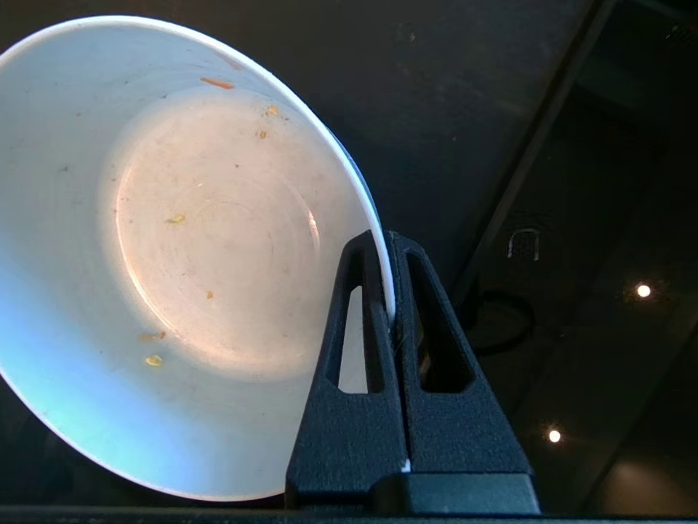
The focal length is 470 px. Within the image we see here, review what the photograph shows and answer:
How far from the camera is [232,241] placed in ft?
0.552

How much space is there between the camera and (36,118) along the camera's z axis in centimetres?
13.2

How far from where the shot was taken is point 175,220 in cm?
16.8

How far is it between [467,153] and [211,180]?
9.9cm

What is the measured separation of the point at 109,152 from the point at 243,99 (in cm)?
4.9

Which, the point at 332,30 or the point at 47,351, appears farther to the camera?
the point at 332,30

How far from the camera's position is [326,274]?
164 mm

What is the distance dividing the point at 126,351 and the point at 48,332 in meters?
0.025

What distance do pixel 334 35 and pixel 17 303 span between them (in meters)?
0.149

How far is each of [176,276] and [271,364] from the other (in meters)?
0.048

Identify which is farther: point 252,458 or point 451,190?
point 451,190

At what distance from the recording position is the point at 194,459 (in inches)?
5.72

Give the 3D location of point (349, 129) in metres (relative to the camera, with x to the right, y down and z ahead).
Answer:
(0.000, -0.054, 0.192)

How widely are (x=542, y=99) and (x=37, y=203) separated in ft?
0.601

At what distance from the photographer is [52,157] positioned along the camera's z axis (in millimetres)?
144

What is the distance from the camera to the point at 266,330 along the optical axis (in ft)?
0.566

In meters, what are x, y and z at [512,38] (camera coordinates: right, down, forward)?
(0.063, -0.086, 0.180)

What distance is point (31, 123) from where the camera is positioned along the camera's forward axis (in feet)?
0.435

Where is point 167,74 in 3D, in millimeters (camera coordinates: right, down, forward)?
(-52, -53, 133)

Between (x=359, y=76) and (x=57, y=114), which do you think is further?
(x=359, y=76)

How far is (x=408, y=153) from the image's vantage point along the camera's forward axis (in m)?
0.190
